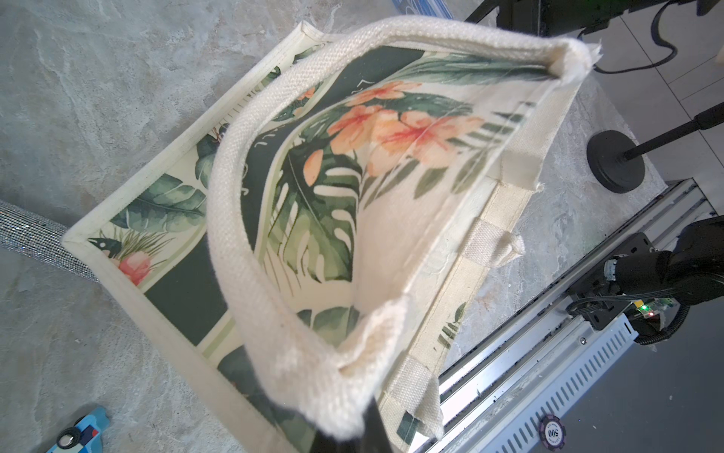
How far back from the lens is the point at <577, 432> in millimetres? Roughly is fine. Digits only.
347
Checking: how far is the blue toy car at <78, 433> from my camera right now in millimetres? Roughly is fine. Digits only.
228
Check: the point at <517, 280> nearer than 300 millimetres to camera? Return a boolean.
False
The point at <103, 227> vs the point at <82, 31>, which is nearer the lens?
point at <103, 227>
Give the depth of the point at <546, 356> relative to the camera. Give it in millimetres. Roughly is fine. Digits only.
365
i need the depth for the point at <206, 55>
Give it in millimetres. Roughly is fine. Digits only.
351
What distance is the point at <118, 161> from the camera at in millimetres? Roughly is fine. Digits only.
300
